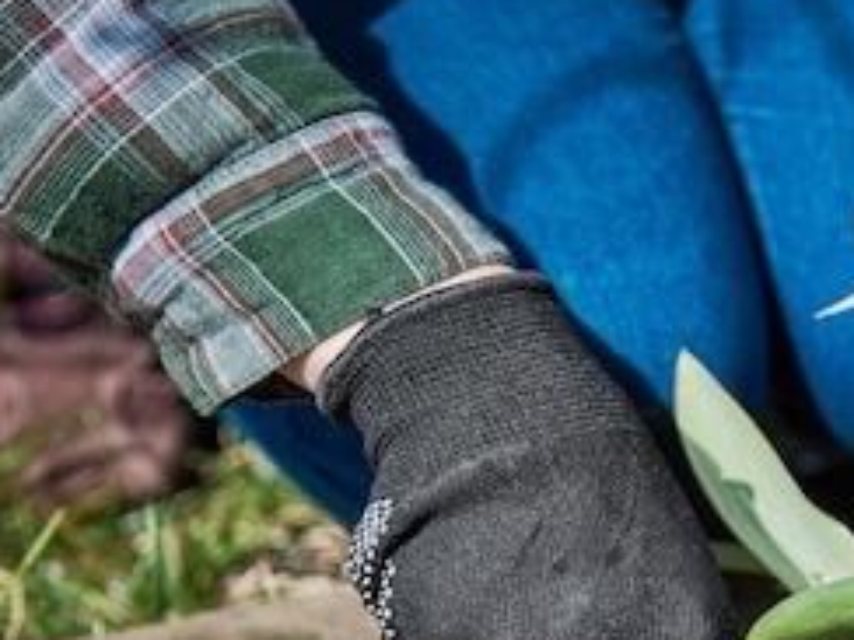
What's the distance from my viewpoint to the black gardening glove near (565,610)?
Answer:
33 in.
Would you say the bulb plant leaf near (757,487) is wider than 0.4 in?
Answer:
Yes.
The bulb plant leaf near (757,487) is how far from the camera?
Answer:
36 in.
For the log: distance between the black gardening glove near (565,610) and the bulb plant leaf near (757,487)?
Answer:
4 in.
